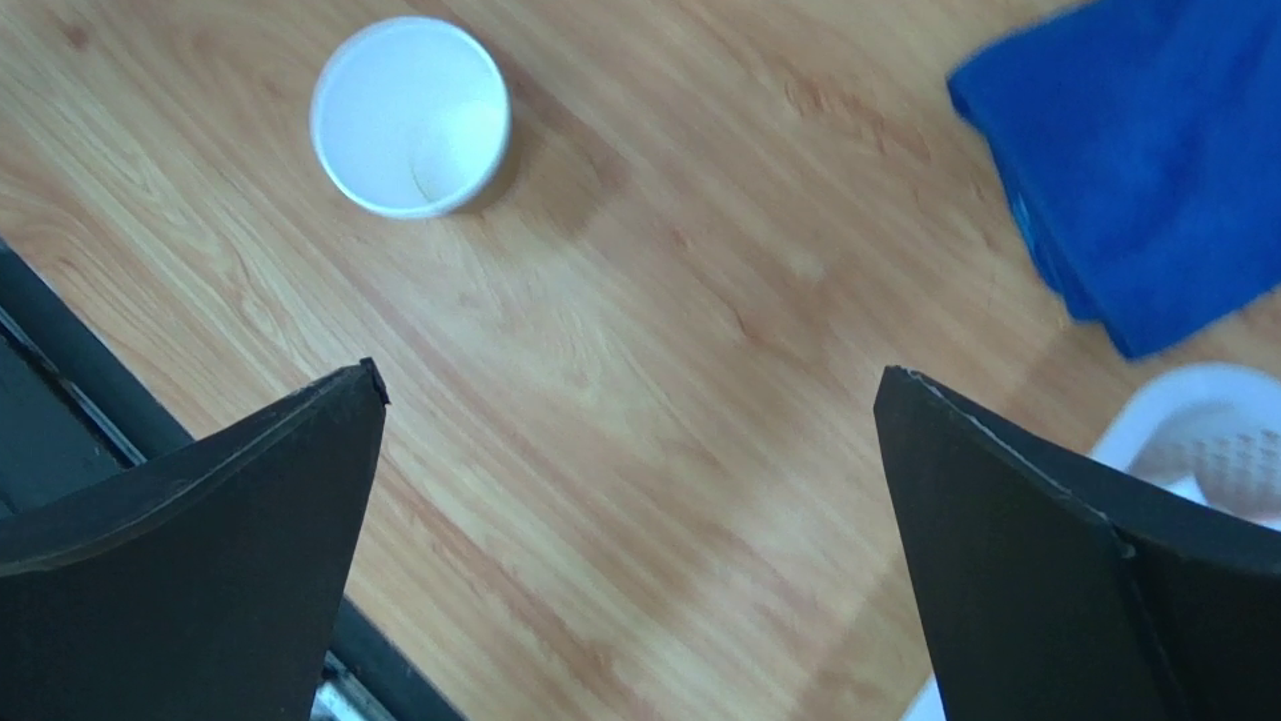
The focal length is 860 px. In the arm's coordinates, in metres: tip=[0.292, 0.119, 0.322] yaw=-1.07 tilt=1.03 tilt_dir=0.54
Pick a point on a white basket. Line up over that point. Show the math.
White basket: pixel (1259, 437)
Going straight down, the gripper lands at: (669, 408)
Error right in the picture ~ 0.234 m
Error up in the picture ~ -0.014 m
Picture right, in the arm's axes = (cos(yaw), sin(yaw)) = (cos(-1.07), sin(-1.07)) = (0.480, -0.877)
Picture up, in the arm's axes = (-sin(yaw), cos(yaw)) = (0.877, 0.480)
Move = error right * picture right + error up * picture up = 0.234 * (0.480, -0.877) + (-0.014) * (0.877, 0.480) = (0.100, -0.212) m
New position = tip + move = (0.292, 0.119) + (0.100, -0.212) = (0.392, -0.093) m
Length of the move = sqrt(0.100**2 + (-0.212)**2) = 0.234 m
Lined up to begin with (within 0.02 m)? 0.234 >= 0.02, so no
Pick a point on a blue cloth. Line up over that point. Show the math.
Blue cloth: pixel (1169, 193)
Going straight down, the gripper lands at: (669, 408)
Error right in the picture ~ 0.235 m
Error up in the picture ~ 0.097 m
Picture right, in the arm's axes = (cos(yaw), sin(yaw)) = (cos(-1.07), sin(-1.07)) = (0.480, -0.877)
Picture up, in the arm's axes = (-sin(yaw), cos(yaw)) = (0.877, 0.480)
Move = error right * picture right + error up * picture up = 0.235 * (0.480, -0.877) + 0.097 * (0.877, 0.480) = (0.198, -0.160) m
New position = tip + move = (0.292, 0.119) + (0.198, -0.160) = (0.490, -0.041) m
Length of the move = sqrt(0.198**2 + (-0.160)**2) = 0.255 m
Lined up to begin with (within 0.02 m)? 0.255 >= 0.02, so no
